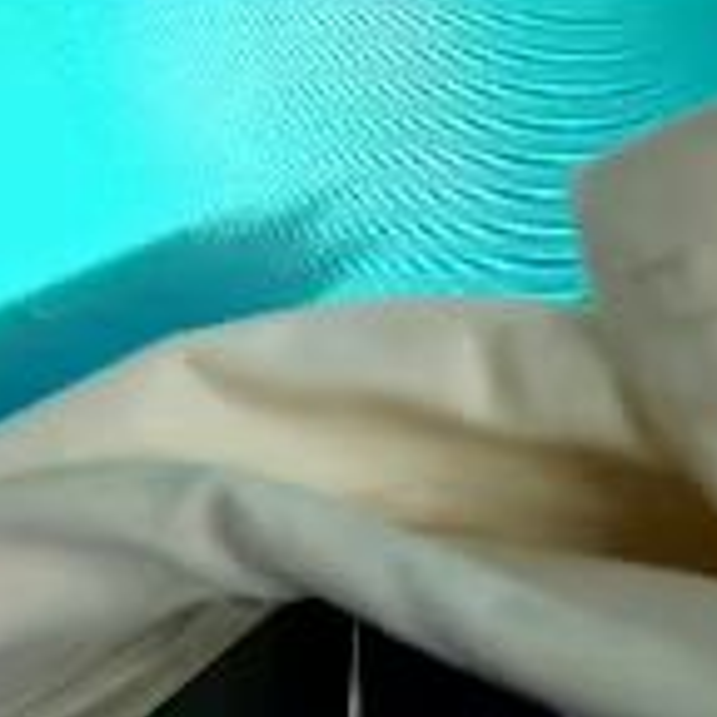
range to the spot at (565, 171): 18.1 cm
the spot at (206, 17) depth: 15.4 cm
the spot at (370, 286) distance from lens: 17.2 cm
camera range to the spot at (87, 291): 15.6 cm
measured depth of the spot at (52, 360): 15.6 cm
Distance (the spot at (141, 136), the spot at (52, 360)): 3.1 cm
